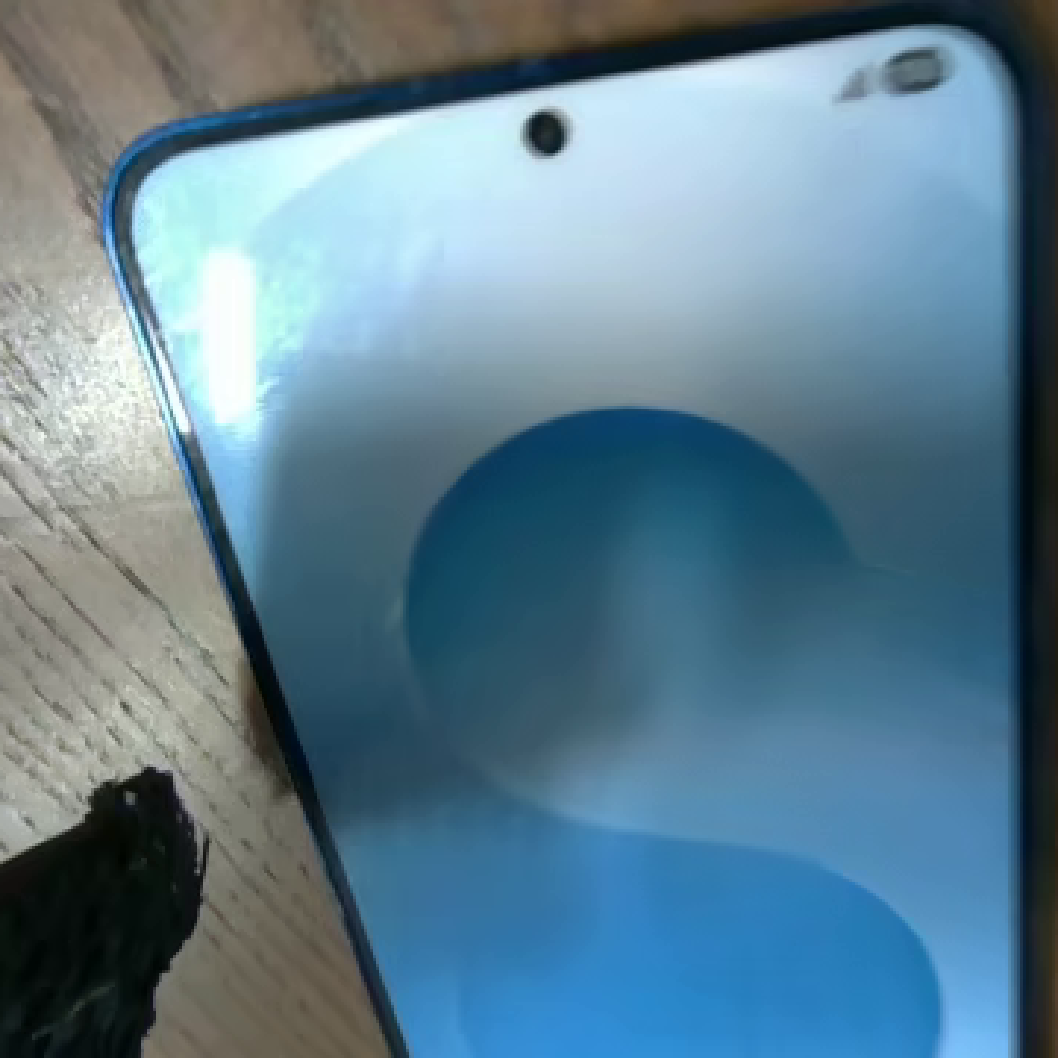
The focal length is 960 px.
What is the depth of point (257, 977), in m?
0.122
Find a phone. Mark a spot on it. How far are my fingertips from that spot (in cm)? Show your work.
Where the fingertips would meet: at (629, 868), depth ~ 9.5 cm
Phone: at (589, 324), depth ~ 8.5 cm
Forward = object depth - fingertip depth = 8.5 - 9.5 = -1.0 cm
Right of the fingertips ~ -0.3 cm
Down from the fingertips ~ -5.2 cm
Distance = sqrt(forward**2 + right**2 + down**2) = sqrt((-1.0)**2 + (-0.3)**2 + (-5.2)**2) = 5.3 cm
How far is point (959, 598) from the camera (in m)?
0.094
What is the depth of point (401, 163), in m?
0.081
